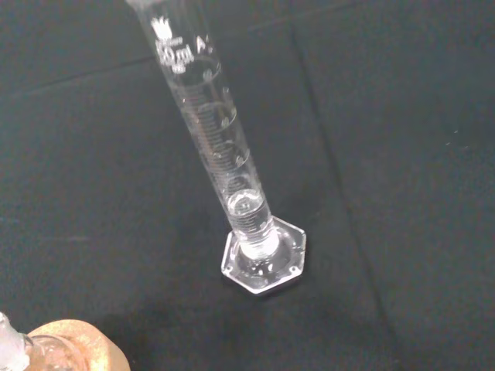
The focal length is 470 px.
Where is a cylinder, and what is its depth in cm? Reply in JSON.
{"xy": [174, 26], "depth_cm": 19.6}
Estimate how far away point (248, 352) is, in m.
0.285
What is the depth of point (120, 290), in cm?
33.9
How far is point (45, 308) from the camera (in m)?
0.344
